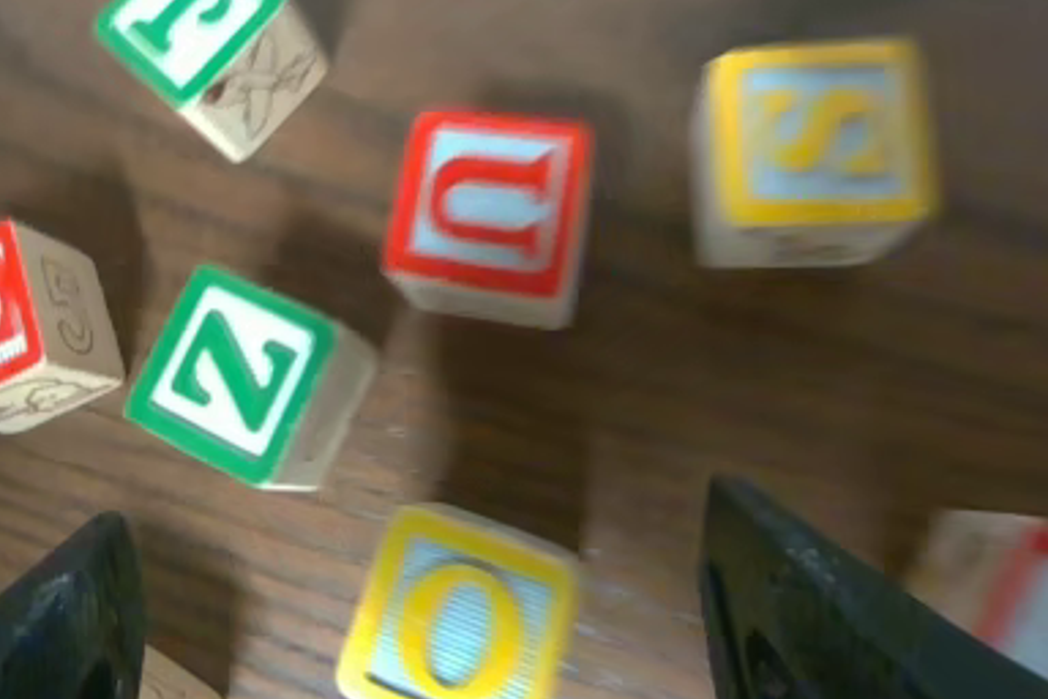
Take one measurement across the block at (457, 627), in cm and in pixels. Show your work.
Physical span ≈ 3.0 cm
Endpoints: (365, 594), (557, 664)
Span in the image = sqrt((557 - 365)^2 + (664 - 594)^2) = 204 px
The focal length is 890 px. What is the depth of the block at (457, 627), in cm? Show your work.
Distance from the camera = focal length * physical span / span in the image = 890 * 3.0 / 204 = 13.1 cm
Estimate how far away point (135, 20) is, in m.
0.17
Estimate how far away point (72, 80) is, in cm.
20.7
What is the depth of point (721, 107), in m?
0.14
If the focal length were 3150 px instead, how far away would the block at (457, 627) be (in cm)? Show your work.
Distance from the camera = focal length * physical span / span in the image = 3150 * 3.0 / 204 = 46.3 cm
